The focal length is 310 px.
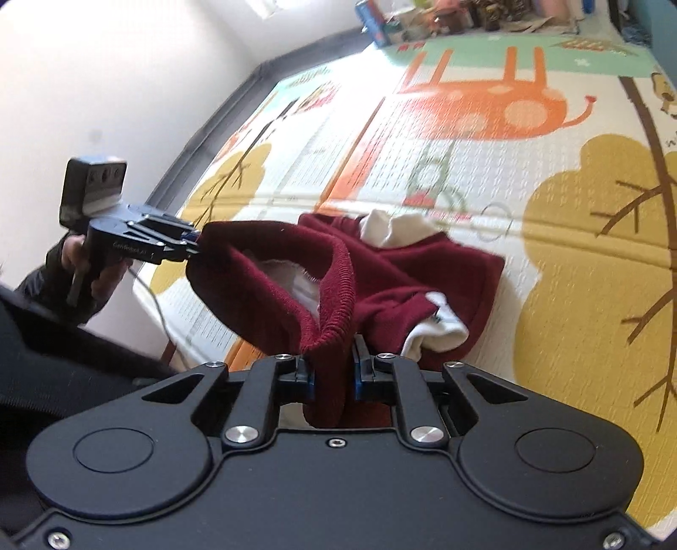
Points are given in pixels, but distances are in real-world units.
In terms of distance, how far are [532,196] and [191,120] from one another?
6.389ft

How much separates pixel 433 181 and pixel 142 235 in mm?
353

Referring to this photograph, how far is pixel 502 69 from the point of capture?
458mm

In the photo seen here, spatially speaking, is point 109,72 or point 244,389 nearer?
point 244,389

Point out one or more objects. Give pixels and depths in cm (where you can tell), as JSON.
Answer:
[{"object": "play mat", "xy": [571, 237], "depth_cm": 26.8}, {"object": "maroon sweater", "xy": [406, 279]}]

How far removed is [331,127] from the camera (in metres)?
0.609

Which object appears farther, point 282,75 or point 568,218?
point 282,75

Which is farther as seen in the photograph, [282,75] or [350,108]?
[282,75]

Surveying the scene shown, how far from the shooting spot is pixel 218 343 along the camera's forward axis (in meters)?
0.458

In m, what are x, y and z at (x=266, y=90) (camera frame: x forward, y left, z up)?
(1.959, 0.503, 1.283)

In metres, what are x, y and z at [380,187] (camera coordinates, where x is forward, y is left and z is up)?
(0.447, -0.062, 0.122)

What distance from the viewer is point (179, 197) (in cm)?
166.0

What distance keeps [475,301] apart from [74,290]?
0.392 meters

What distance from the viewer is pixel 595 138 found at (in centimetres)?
29.3

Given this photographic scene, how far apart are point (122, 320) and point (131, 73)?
4.734ft

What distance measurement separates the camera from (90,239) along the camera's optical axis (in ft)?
0.668

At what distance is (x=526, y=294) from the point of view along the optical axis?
0.893 feet

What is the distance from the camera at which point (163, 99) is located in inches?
58.32
